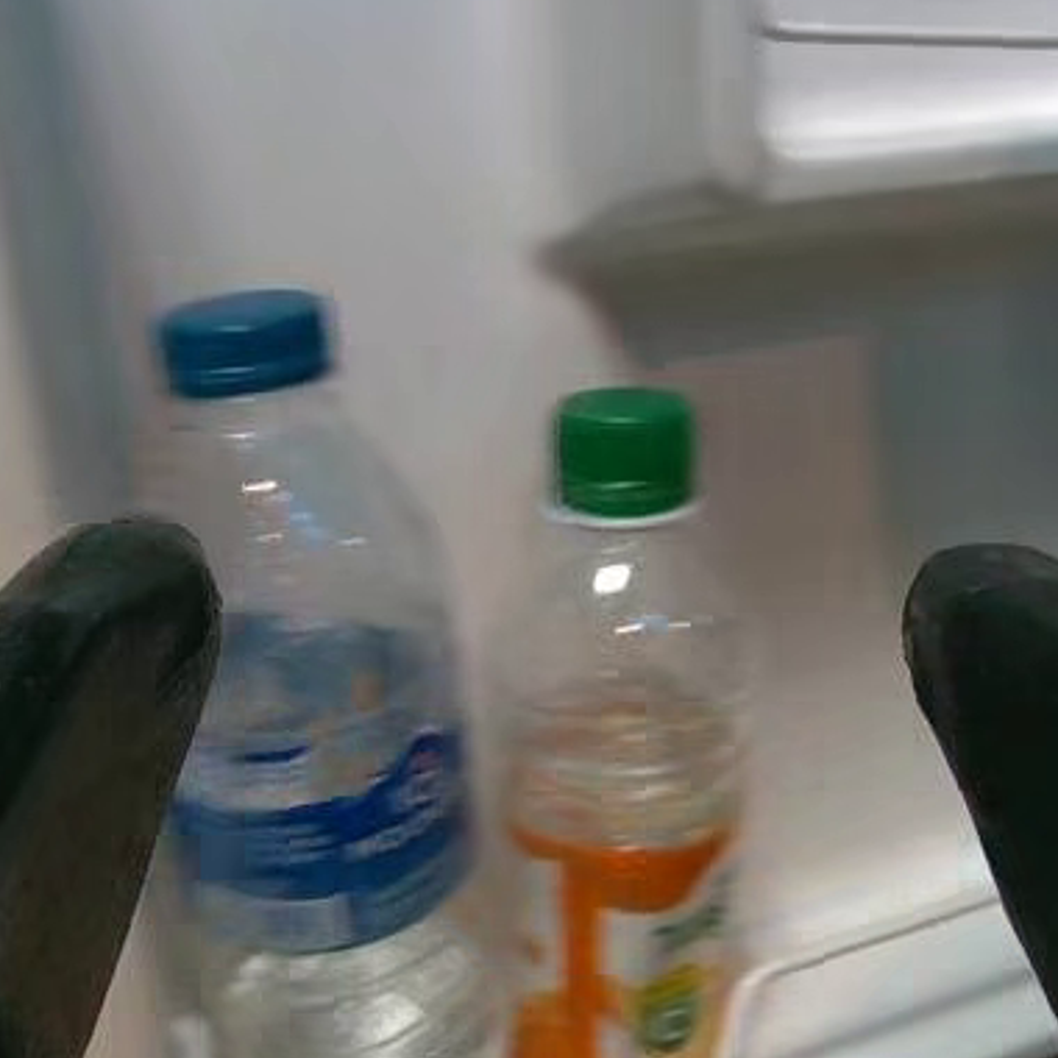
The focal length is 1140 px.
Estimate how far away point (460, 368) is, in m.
0.261
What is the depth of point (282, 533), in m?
0.215
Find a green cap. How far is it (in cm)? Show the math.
Pixel: (625, 438)
Endpoints: (558, 452), (691, 452)
Span in the image = 691 - 558 = 133 px
Actual span ≈ 2.7 cm
Depth = focal length · actual span / span in the image = 1140 · 2.7 / 133 = 23.1 cm
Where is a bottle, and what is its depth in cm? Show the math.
Pixel: (619, 652)
Endpoints: (505, 771), (739, 758)
Span in the image = √((739 - 505)² + (771 - 758)²) = 234 px
Actual span ≈ 5.2 cm
Depth = focal length · actual span / span in the image = 1140 · 5.2 / 234 = 25.3 cm
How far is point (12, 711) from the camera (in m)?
0.065
